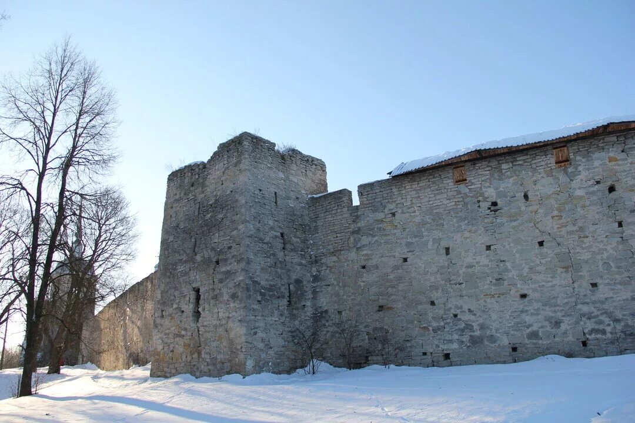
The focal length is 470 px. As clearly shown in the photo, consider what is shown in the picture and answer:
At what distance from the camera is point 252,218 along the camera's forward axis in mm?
11000

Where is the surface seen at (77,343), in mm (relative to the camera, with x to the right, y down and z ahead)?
(-11558, 6352, 22703)

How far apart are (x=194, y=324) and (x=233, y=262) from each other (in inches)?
70.5

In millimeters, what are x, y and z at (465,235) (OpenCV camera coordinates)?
(3178, 512, 10141)

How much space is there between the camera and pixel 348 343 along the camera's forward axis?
34.7 feet

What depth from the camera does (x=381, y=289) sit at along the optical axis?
10672 millimetres

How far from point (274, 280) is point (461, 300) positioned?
4.14 metres

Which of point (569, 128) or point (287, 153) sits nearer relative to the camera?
point (569, 128)

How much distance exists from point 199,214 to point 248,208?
174 centimetres

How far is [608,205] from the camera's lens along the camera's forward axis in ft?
29.8

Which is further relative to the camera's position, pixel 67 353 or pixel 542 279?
pixel 67 353

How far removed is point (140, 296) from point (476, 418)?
1376 centimetres

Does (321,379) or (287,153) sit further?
(287,153)

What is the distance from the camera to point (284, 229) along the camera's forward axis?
1162cm

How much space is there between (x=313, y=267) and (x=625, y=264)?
6517mm

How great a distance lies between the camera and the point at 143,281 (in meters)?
16.4

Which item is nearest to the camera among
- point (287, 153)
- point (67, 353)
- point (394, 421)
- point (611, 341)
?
point (394, 421)

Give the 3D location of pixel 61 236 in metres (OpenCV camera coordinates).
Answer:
(-5.86, 0.57, 10.80)

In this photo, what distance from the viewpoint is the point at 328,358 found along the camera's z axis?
10820mm

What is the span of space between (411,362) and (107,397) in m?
6.05

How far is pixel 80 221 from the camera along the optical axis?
11516mm

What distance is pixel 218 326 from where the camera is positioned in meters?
10.5

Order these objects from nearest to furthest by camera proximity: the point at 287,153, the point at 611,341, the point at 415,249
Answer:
the point at 611,341 → the point at 415,249 → the point at 287,153
